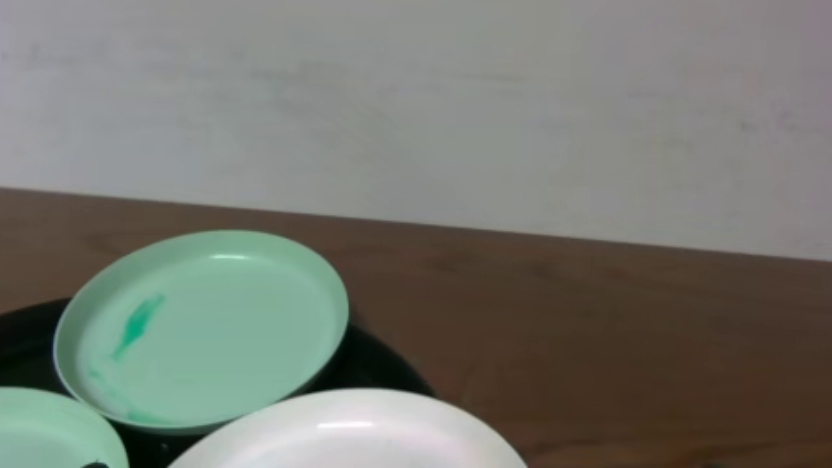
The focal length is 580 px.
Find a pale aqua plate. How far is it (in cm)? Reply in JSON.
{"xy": [200, 330], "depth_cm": 39.1}
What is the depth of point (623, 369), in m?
0.409
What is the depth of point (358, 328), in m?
0.405
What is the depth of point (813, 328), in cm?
47.0
